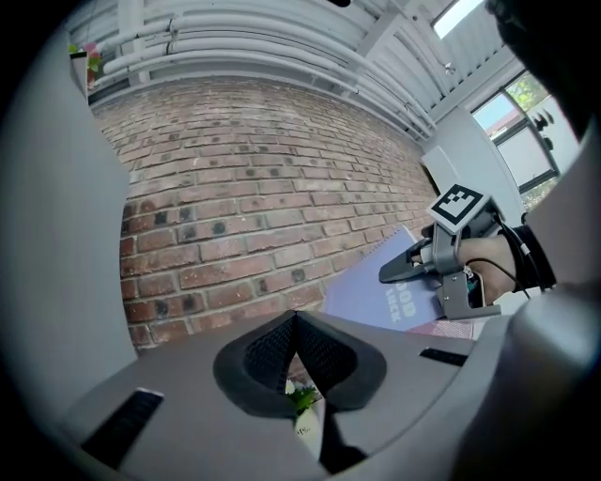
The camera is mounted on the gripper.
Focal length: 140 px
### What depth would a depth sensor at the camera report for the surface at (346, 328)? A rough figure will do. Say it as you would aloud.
eight centimetres

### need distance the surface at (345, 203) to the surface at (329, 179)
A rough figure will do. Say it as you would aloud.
twelve centimetres

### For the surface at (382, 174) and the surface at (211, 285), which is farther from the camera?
the surface at (382, 174)

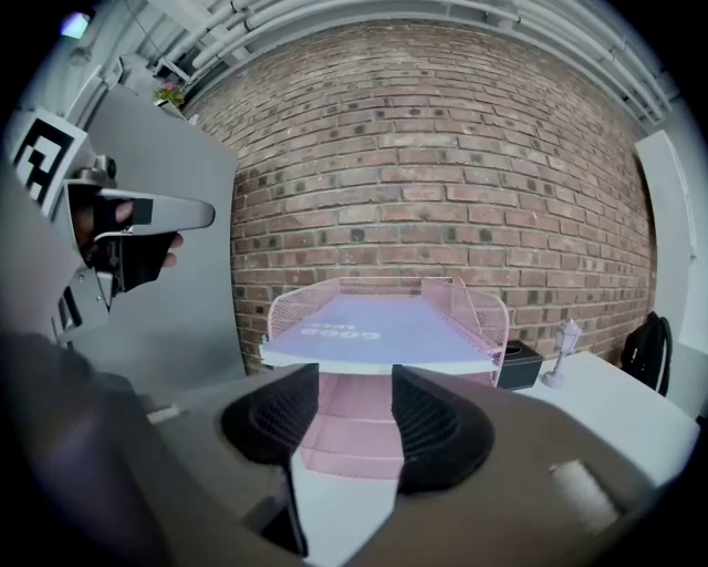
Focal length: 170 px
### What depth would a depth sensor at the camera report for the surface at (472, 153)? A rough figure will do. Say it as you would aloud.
thirty-six centimetres

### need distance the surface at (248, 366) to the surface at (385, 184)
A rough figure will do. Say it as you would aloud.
eighty-eight centimetres

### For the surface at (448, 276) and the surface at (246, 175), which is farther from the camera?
the surface at (246, 175)

